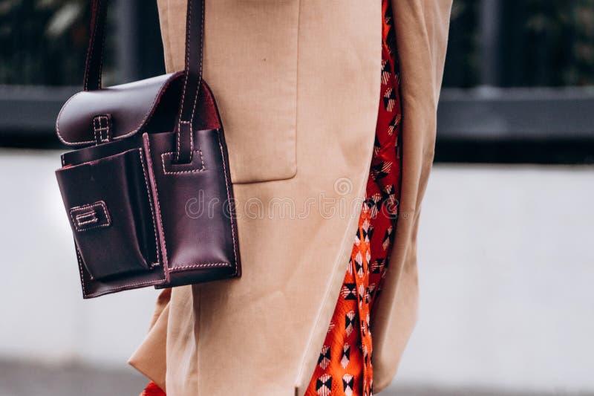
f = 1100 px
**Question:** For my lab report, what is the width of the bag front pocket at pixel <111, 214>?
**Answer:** 0.1 meters.

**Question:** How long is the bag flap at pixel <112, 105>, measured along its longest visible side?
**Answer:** 0.2 meters.

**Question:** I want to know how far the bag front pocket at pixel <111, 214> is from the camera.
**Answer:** 1.5 meters.

